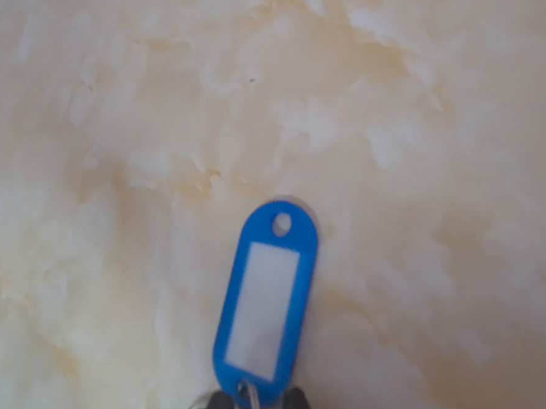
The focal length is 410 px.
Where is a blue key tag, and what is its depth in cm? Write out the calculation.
Location: (256, 341)
Edges: (225, 295), (305, 313)
Apparent size = √((305 − 225)² + (313 − 295)²) = 82 px
Actual size ≈ 2.2 cm
Depth = focal length × actual size / apparent size = 410 × 2.2 / 82 = 11.0 cm
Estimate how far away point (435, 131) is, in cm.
9.9
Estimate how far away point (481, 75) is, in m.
0.10
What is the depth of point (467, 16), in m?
0.10
